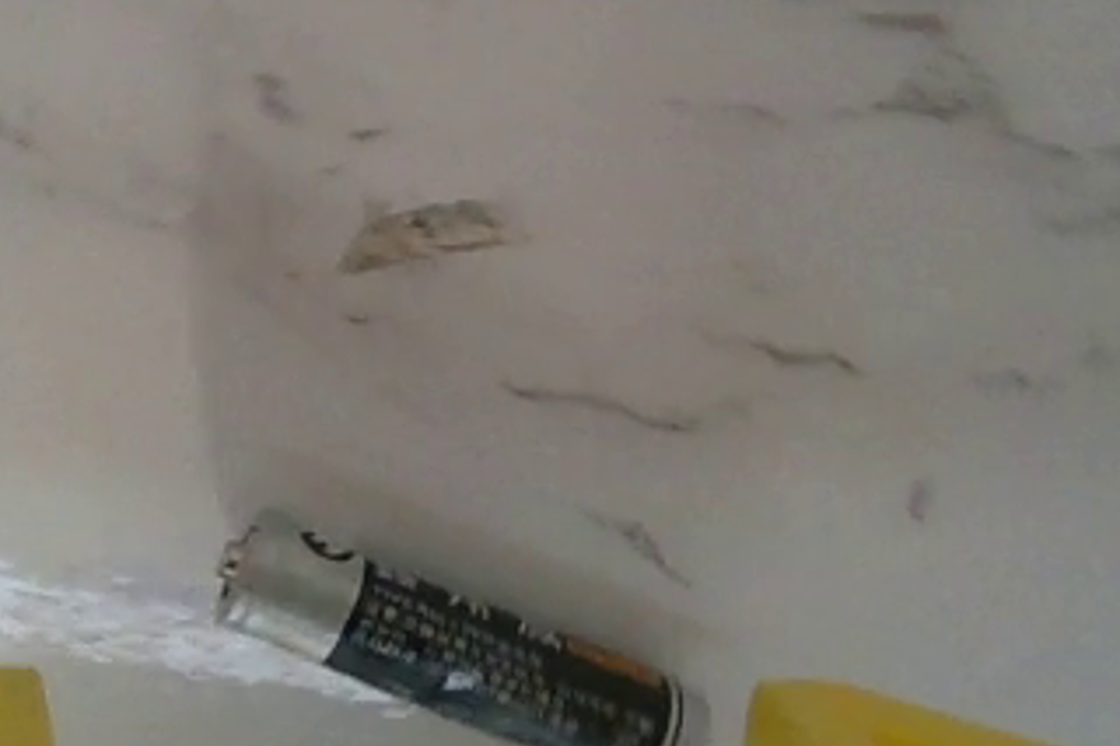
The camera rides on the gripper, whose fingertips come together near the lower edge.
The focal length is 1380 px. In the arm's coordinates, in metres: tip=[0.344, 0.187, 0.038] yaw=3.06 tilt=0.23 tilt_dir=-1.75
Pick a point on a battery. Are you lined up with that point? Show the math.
Battery: pixel (519, 681)
Going straight down, the gripper lands at: (395, 610)
Offset right in the image ≈ 0.010 m
Offset up in the image ≈ -0.006 m
Image right, in the arm's axes = (cos(yaw), sin(yaw)) = (cos(3.06), sin(3.06)) = (-0.997, 0.082)
Image up, in the arm's axes = (-sin(yaw), cos(yaw)) = (-0.082, -0.997)
Move = offset right * image right + offset up * image up = 0.010 * (-0.997, 0.082) + (-0.006) * (-0.082, -0.997) = (-0.009, 0.007) m
Goal = tip + move = (0.344, 0.187) + (-0.009, 0.007) = (0.335, 0.194) m
Distance to move = sqrt((-0.009)^2 + 0.007^2) = 0.011 m
Lined up (within 0.02 m)? 0.011 < 0.02, so yes
